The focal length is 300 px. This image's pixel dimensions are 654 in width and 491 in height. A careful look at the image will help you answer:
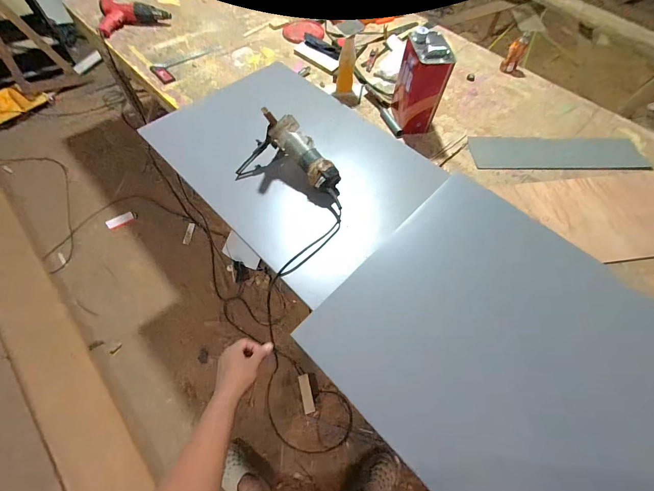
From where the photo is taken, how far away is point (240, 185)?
85.3cm

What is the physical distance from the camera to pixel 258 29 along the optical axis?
1361 mm

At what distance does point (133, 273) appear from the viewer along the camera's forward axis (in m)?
1.801

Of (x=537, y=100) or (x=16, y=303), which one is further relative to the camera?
(x=16, y=303)

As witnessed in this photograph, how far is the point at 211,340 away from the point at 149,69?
121.9cm

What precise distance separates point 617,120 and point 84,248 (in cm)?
259.2

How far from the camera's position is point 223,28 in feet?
4.416

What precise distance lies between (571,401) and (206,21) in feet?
6.276

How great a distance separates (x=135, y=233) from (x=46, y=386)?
0.853m

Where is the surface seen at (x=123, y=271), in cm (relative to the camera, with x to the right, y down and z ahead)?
(-119.8, 15.2, 178.1)

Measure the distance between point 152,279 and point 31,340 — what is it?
579 mm

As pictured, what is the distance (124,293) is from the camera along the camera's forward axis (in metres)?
1.769

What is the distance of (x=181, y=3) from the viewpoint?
143.8 centimetres

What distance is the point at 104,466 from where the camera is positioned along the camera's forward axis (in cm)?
117.5

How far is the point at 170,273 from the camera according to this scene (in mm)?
1798

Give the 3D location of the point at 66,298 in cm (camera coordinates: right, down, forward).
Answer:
(-139.2, 28.2, 161.1)

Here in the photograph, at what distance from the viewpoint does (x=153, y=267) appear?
1.849m

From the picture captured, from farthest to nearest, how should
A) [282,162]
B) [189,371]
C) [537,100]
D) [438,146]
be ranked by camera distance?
[189,371], [537,100], [438,146], [282,162]

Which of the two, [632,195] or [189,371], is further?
[189,371]

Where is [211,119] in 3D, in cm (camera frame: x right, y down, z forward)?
(-41.3, -45.3, 108.4)

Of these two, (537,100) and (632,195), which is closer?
(632,195)

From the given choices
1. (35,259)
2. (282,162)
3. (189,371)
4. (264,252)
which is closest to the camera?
(264,252)

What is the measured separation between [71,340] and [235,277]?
79.1cm
